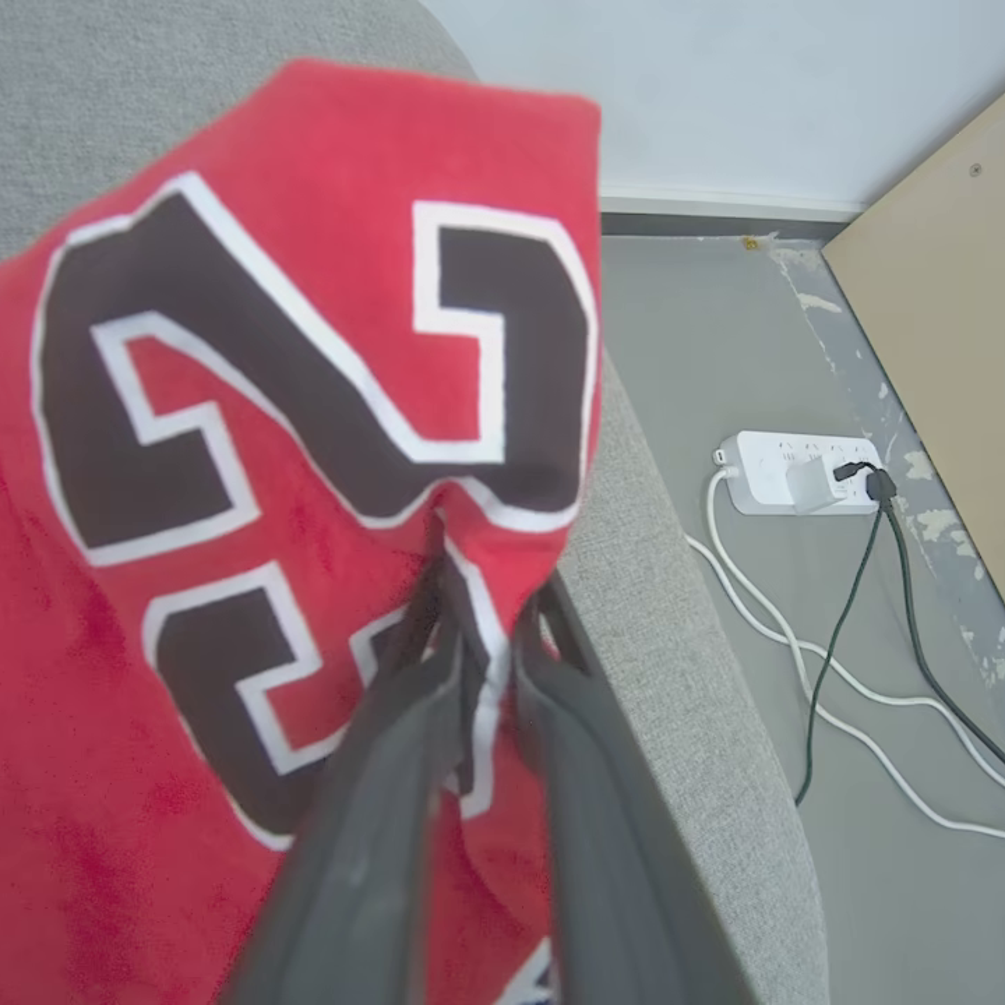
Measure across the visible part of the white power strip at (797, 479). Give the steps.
True size ≈ 9.3 cm
Endpoints: (797, 434), (797, 514)
Size in pixels = 514 − 434 = 80 px
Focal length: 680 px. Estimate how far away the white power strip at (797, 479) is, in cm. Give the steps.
Depth = focal length × true size ÷ size in pixels = 680 × 9.3 ÷ 80 = 79.1 cm
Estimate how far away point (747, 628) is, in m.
0.666
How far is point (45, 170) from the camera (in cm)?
18.3
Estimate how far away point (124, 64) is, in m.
0.209
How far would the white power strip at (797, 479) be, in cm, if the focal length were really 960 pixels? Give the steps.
Depth = focal length × true size ÷ size in pixels = 960 × 9.3 ÷ 80 = 111.6 cm
